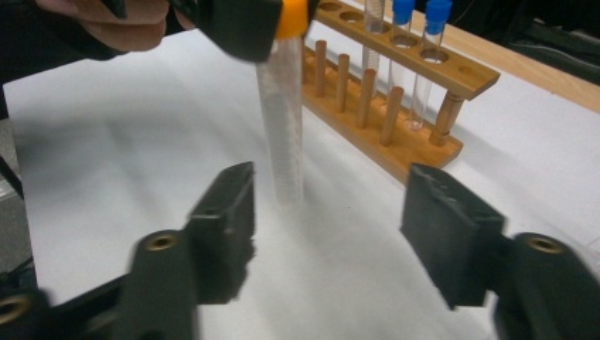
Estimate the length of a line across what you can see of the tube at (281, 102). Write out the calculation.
Real span ≈ 1.6 cm
Edges: (261, 102), (301, 103)
Span in pixels = √((301 − 261)² + (103 − 102)²) = 40 px
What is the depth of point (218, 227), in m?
0.070
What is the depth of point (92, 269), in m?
0.217
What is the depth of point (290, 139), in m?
0.133
